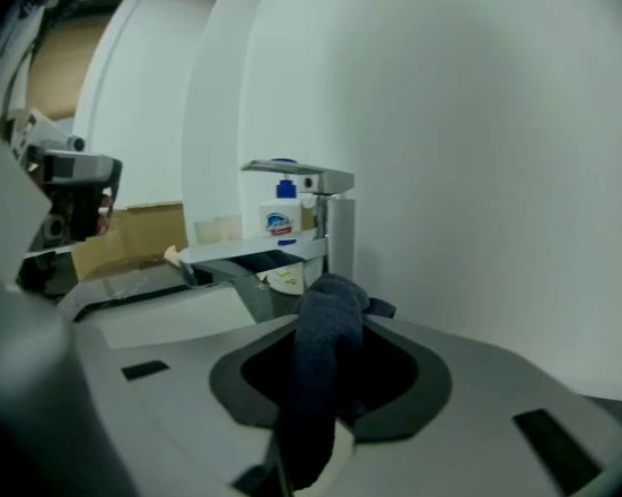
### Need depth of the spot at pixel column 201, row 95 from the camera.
41.5 cm.

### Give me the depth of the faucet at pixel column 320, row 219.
15.0 cm.

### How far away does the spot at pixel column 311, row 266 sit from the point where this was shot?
16.4 cm.

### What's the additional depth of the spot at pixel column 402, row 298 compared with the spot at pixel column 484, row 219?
8.8 cm.

